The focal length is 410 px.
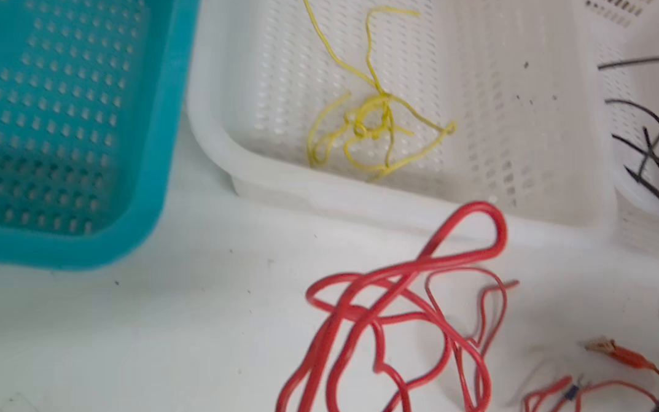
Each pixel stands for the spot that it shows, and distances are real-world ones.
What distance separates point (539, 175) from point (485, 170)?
47 millimetres

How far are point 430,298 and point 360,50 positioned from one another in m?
0.214

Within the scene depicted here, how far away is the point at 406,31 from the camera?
41.9 cm

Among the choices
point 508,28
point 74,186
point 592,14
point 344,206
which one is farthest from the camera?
point 592,14

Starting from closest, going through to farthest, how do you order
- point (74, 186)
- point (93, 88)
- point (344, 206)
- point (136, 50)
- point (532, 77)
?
1. point (344, 206)
2. point (74, 186)
3. point (93, 88)
4. point (136, 50)
5. point (532, 77)

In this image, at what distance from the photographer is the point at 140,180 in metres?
0.165

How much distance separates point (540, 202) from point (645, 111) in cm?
26.9

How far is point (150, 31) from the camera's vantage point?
12.35 inches

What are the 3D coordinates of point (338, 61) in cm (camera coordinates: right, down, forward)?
(0.5, -11.3, 36.5)

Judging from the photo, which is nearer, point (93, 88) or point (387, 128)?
point (93, 88)

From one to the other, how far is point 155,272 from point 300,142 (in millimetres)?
144

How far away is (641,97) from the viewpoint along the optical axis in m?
0.522

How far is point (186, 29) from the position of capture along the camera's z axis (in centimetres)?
20.3

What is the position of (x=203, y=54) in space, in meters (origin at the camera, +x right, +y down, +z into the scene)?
(-0.062, -0.068, 0.201)

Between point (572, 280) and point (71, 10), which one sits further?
point (572, 280)

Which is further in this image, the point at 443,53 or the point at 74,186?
the point at 443,53

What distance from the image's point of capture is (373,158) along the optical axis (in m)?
0.348

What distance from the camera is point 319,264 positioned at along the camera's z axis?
0.297 m

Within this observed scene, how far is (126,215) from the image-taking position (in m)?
0.157

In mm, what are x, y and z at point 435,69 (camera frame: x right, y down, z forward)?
(97, -119, 414)

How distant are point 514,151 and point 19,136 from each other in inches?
13.70

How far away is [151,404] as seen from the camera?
22.2 centimetres

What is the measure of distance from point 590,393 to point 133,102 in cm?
41.4
